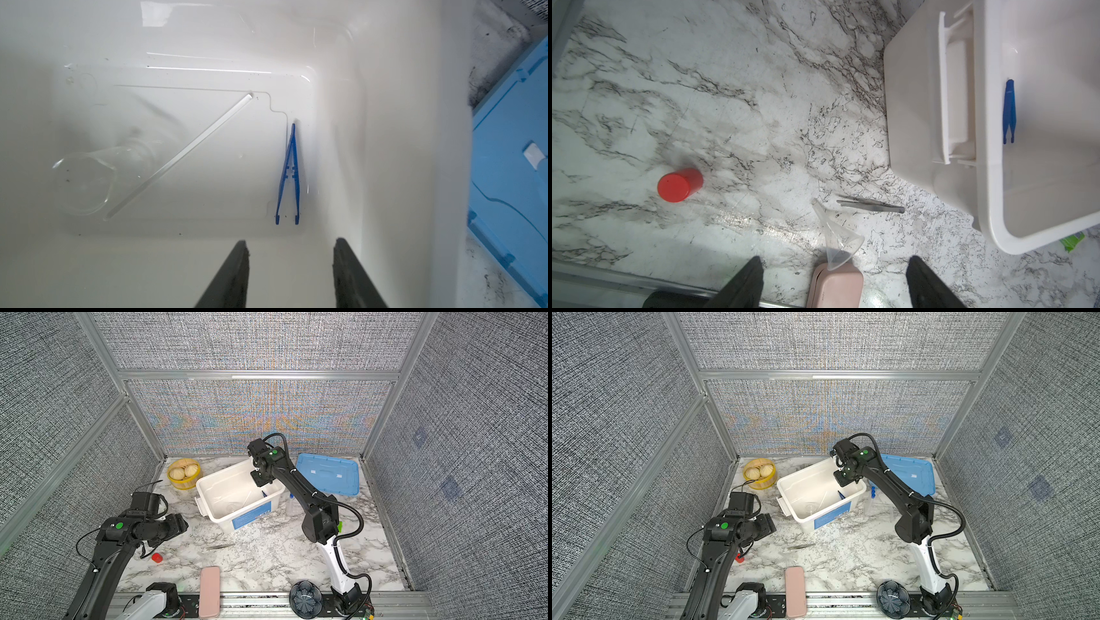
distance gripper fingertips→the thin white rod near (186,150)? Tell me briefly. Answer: The gap is 0.183 metres.
